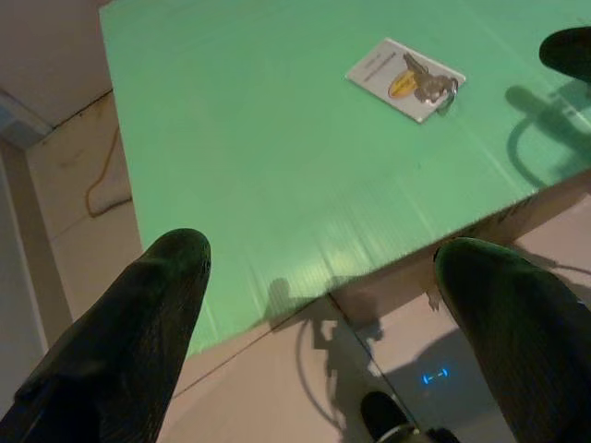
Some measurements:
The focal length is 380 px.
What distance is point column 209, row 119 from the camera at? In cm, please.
Estimated at 32.8 centimetres.
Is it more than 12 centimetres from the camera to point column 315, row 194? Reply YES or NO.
YES.
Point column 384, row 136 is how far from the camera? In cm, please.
Close to 27.2 centimetres.
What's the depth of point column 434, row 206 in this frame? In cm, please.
I'd estimate 24.1 centimetres.
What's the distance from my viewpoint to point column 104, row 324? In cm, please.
6.0 centimetres.
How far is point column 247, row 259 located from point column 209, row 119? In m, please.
Around 0.141 metres.
